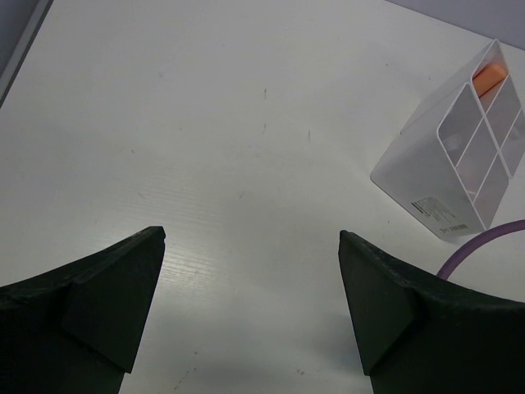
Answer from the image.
Q: Give the lateral move that would center the gripper on the orange marker. In centimetres, please. Leave out the unit. Use signs: + is left.
A: -30.3
Q: What is the depth gap between the gripper fingertips and the orange marker, along the approach direction only, in centimetres? Leave out the unit.
A: 30.9
